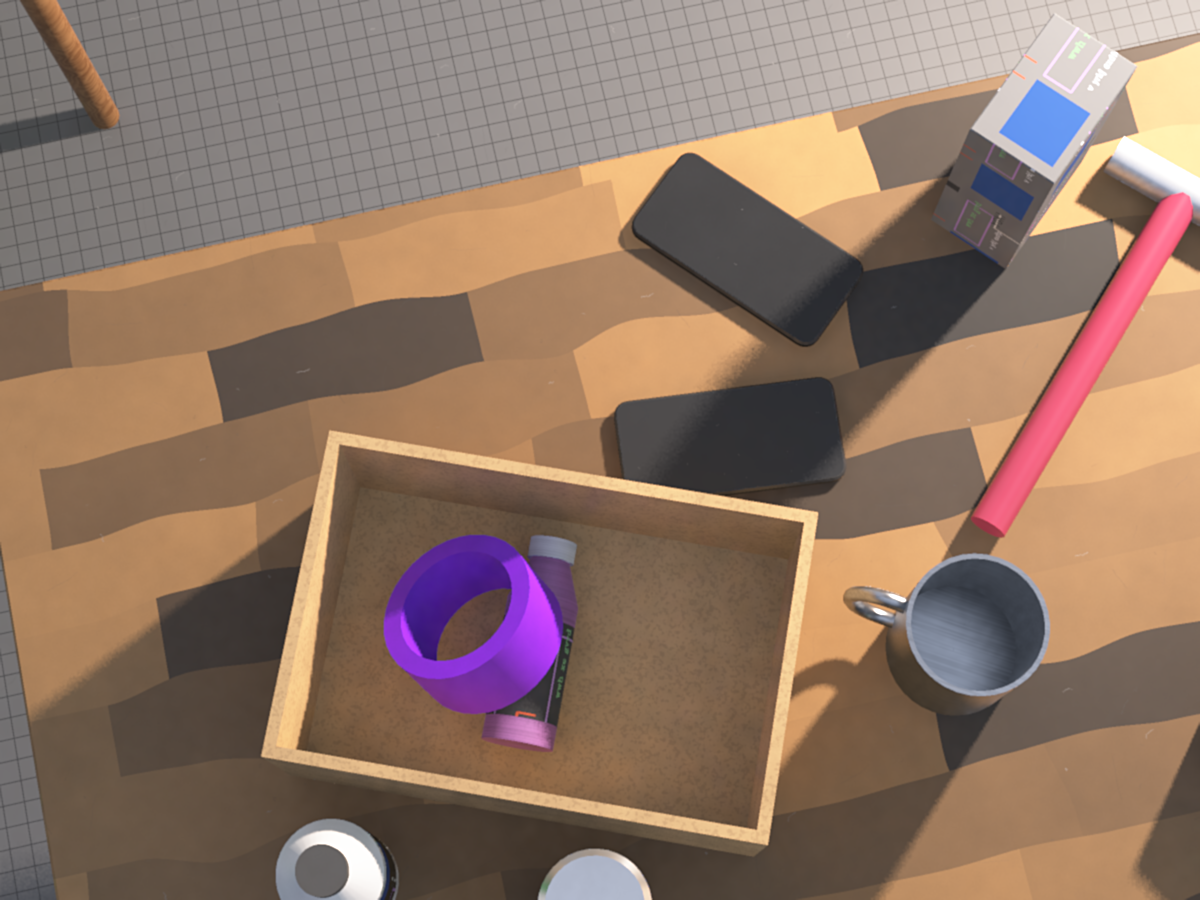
> What is the depth value of the box near (1031,139)?
The range from the camera to the box near (1031,139) is 4.3 feet.
> Is the bottle near (336,864) or pixel (811,160) the nearer one?
The bottle near (336,864) and pixel (811,160) differ in depth, and the closer of them is the bottle near (336,864).
> Looking at this photo, what's the depth of pixel (342,49)?
Pixel (342,49) has a depth from the camera of 7.0 feet.
> How much distance separates the camera from the phone near (747,249)?
The phone near (747,249) lies at roughly 4.7 feet from the camera.
> Pixel (709,204) is how far from the camera?
In this image, the depth of pixel (709,204) is roughly 4.8 feet.
> Do you think pixel (1000,373) or pixel (773,6) is closer to the camera?
In this photo, of pixel (1000,373) and pixel (773,6), the one closer to the camera is pixel (1000,373).
> what depth is pixel (324,437) at
From the lens, pixel (324,437) is about 4.7 feet away.
> What's the distance to pixel (1027,266) from the camera position?
From the look of it, pixel (1027,266) is 4.8 feet from the camera.
